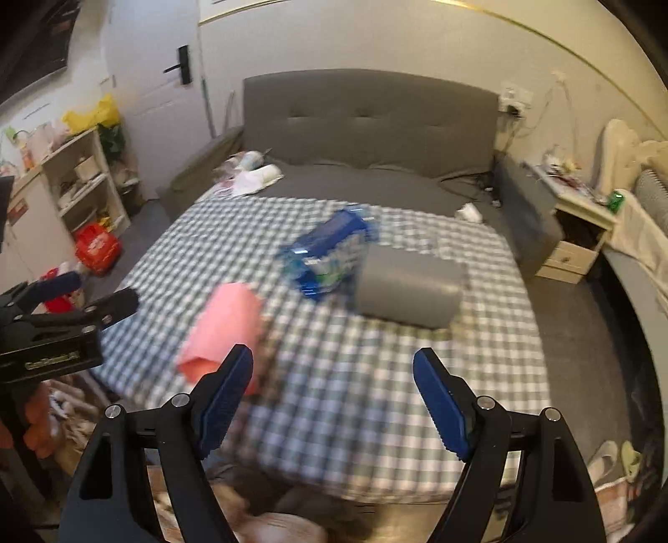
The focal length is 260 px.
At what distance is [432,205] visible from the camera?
819mm

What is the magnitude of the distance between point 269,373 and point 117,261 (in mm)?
1559

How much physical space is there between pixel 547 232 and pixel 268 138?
117.5cm

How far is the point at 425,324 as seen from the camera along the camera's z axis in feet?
0.77

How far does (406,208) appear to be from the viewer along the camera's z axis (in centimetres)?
80.4

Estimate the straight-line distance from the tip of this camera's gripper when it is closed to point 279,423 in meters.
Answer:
0.11

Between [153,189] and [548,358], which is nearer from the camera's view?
[548,358]

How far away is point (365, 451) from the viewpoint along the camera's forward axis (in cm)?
17.2

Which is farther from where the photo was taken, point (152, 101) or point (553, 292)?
point (152, 101)

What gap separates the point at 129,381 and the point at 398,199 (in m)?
0.88

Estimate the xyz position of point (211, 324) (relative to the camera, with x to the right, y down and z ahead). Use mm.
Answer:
(-101, 36, 194)

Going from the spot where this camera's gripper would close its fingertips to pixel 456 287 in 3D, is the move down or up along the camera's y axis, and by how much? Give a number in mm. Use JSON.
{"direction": "up", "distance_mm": 31}

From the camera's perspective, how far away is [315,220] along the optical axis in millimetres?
389

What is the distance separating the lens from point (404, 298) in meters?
0.22

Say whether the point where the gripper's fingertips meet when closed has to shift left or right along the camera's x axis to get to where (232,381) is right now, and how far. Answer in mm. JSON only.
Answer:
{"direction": "left", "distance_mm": 39}

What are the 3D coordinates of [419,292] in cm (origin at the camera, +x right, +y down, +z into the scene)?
(7.6, 1.0, 21.9)

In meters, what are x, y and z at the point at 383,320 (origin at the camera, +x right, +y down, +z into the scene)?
(0.052, 0.041, 0.264)

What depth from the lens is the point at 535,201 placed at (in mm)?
623

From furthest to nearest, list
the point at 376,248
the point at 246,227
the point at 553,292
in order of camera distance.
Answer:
the point at 553,292 → the point at 246,227 → the point at 376,248

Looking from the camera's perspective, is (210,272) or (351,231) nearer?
(351,231)

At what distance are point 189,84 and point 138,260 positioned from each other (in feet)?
3.44

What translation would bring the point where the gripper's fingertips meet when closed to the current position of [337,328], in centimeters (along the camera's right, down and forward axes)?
(0.3, 1.2, 12.8)

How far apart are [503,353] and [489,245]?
0.20 meters

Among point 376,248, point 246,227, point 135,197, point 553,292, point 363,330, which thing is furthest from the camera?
point 135,197

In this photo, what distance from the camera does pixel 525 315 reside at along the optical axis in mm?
256

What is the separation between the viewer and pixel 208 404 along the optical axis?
6.9cm

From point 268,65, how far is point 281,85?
0.17 meters
